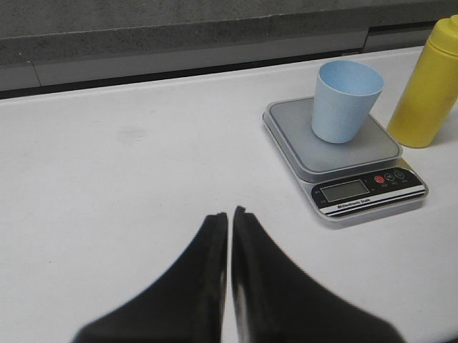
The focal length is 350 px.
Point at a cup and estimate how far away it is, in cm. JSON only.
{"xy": [345, 99], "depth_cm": 38.7}
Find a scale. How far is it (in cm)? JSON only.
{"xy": [343, 154], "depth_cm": 43.6}
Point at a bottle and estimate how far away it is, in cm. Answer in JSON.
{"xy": [429, 83], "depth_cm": 46.0}
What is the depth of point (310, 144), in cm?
44.6
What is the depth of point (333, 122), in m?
0.42
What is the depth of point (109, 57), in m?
0.55
